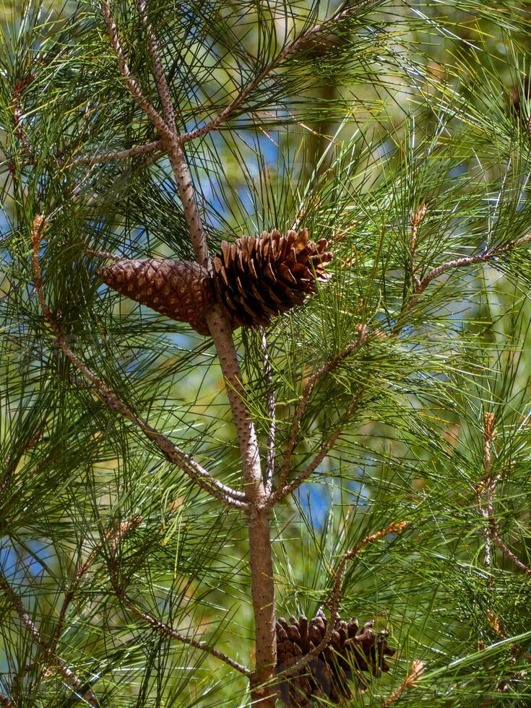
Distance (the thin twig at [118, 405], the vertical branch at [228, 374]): 9 centimetres
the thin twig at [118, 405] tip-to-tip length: 26 centimetres
